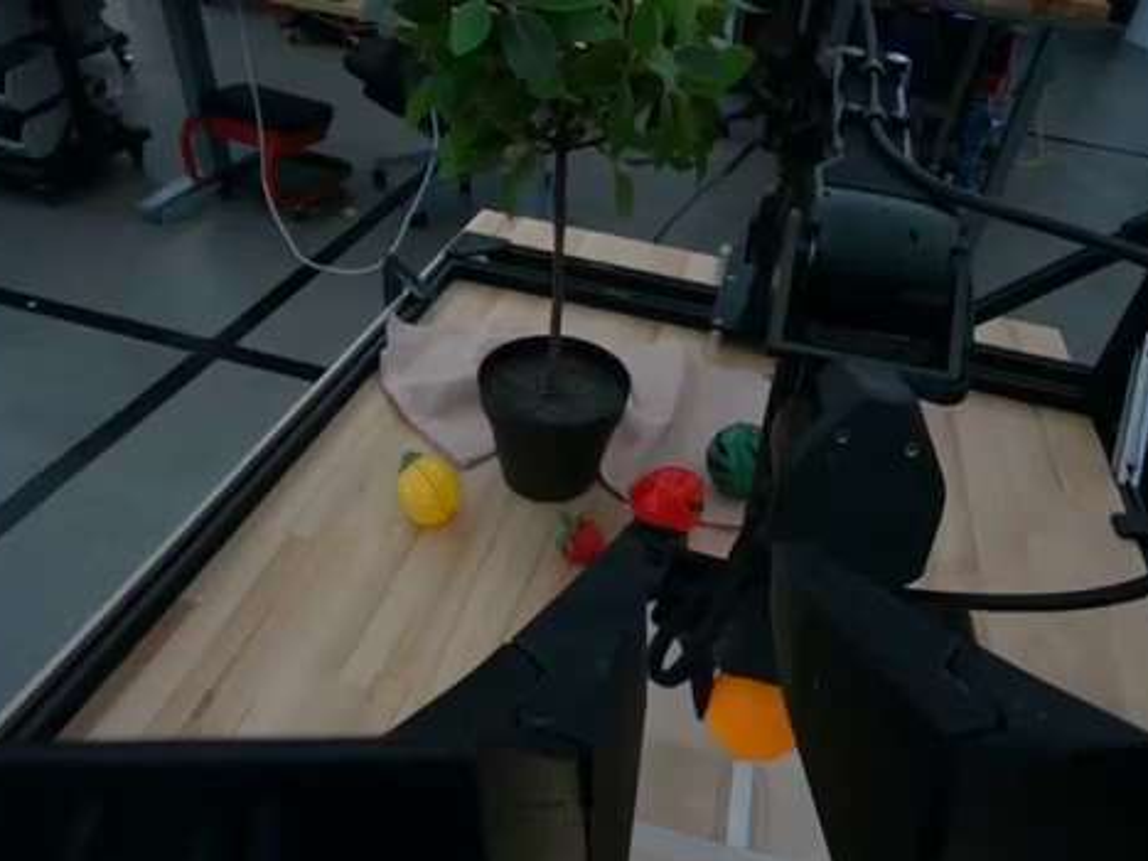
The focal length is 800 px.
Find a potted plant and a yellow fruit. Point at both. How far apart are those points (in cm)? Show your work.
Potted plant: at (554, 75), depth ≈ 39.0 cm
Yellow fruit: at (428, 478), depth ≈ 61.0 cm
Offset in the image plane ≈ 23.8 cm
Depth offset = 61.0 − 39.0 = 22.0 cm
Total distance = √(offset in the image plane² + depth offset²) = √(23.8² + 22.0²) = 32.4 cm
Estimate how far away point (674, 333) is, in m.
0.880
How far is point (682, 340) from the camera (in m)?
0.872
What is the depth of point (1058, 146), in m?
4.217
